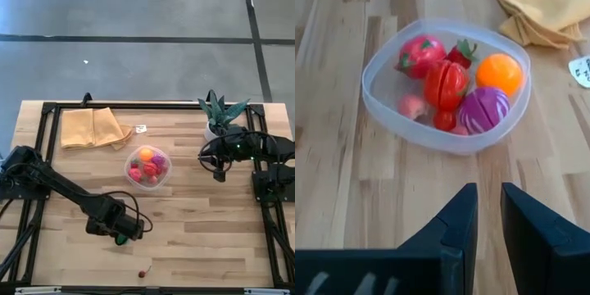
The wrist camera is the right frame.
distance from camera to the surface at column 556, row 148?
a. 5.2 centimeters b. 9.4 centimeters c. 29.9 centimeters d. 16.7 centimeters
c.
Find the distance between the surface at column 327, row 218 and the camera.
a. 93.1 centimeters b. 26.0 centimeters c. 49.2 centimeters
b.
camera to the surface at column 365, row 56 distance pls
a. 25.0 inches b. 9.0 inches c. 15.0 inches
c.
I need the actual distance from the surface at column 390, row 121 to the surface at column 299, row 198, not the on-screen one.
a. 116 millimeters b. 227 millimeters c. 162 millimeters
a.
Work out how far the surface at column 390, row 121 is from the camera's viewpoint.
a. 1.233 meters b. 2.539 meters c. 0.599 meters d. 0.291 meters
d.
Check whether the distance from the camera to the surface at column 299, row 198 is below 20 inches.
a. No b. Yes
b.
